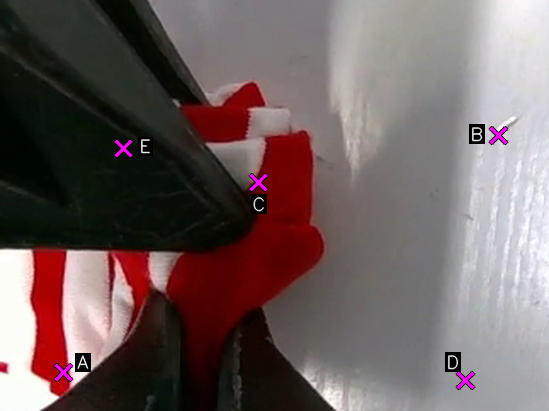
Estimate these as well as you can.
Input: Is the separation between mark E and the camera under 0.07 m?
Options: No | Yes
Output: No
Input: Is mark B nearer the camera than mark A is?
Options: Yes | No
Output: Yes
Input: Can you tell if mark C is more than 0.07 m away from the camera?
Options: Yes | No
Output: Yes
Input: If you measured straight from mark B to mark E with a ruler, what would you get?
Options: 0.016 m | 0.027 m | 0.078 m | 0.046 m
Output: 0.078 m
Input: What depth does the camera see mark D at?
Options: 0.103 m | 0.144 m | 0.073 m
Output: 0.144 m
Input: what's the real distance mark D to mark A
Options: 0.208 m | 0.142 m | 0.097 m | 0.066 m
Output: 0.097 m
